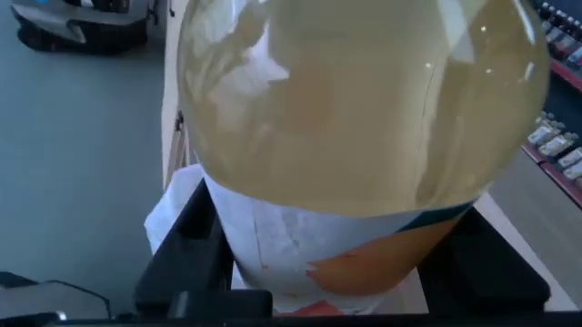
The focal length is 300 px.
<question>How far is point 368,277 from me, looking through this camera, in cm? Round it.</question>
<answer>8 cm</answer>
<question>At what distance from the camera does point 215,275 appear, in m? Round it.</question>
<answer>0.07 m</answer>
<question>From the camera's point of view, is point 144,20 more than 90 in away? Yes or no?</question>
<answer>no</answer>
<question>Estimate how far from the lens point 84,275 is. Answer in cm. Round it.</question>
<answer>95 cm</answer>
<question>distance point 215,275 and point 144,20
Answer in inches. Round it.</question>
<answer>81 in</answer>
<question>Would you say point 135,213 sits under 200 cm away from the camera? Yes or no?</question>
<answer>yes</answer>
